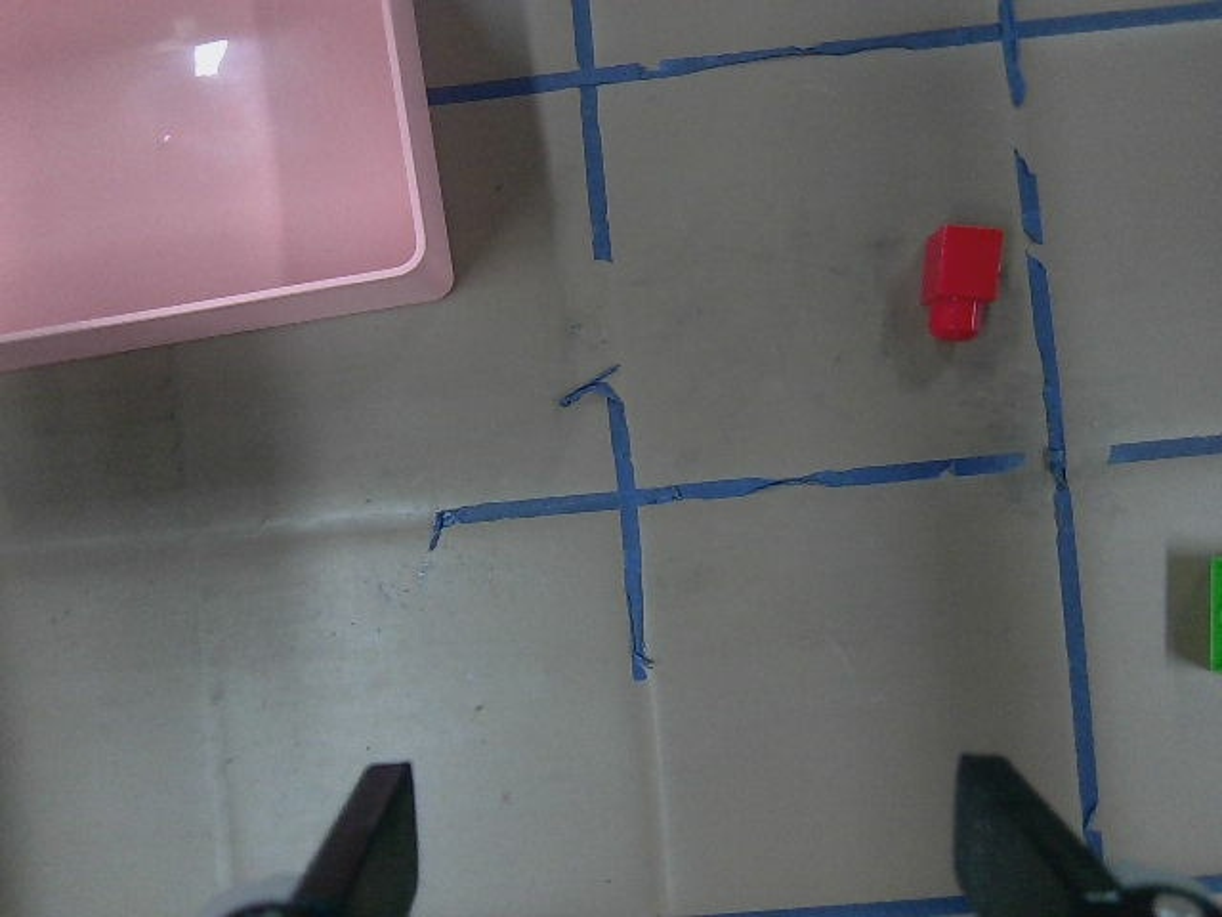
**I'd like to know the width of the red block.
A) 7.2 centimetres B) 3.7 centimetres C) 14.1 centimetres**
B

**How much does the red block measure along its longest side?
A) 12.8 centimetres B) 2.7 centimetres C) 5.9 centimetres D) 1.2 centimetres**
C

**What's the camera depth reading for the red block?
A) 94.1 centimetres B) 46.0 centimetres**
B

